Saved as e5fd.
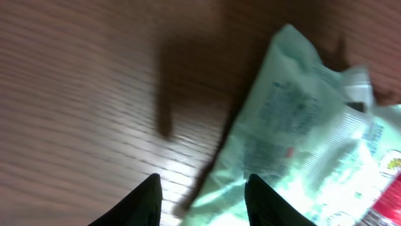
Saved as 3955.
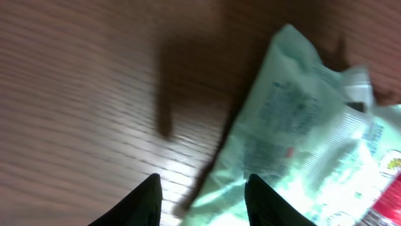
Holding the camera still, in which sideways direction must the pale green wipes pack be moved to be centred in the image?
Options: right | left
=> left
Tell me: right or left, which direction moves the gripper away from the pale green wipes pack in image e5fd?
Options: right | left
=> left
